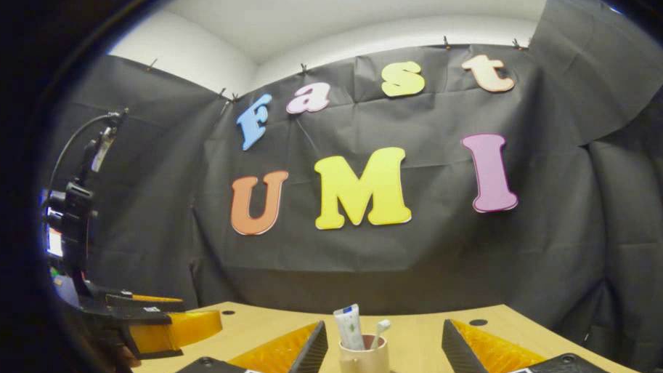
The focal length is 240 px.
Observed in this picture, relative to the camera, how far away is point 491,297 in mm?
527

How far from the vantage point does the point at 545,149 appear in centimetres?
54.9

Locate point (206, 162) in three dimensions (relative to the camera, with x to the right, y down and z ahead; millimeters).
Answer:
(-842, -208, 1379)

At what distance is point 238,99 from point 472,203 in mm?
1694

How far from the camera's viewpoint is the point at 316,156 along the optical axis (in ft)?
3.340

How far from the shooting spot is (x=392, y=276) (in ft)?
2.257

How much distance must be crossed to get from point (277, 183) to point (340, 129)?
0.393 m

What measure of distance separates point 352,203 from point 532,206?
63.6 centimetres

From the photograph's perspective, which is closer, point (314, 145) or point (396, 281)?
point (396, 281)

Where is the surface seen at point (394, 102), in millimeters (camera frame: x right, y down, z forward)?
(255, -434, 951)

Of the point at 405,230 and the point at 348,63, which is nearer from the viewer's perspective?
the point at 405,230

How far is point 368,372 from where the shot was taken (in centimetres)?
23.2

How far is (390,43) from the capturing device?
1.420m

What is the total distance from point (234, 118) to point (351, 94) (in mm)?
851

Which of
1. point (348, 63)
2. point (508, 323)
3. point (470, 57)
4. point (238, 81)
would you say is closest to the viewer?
point (508, 323)

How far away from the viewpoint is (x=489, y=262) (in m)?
0.556

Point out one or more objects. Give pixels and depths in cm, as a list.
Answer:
- cup (365, 365): 23.5 cm

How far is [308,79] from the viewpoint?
1.271 metres
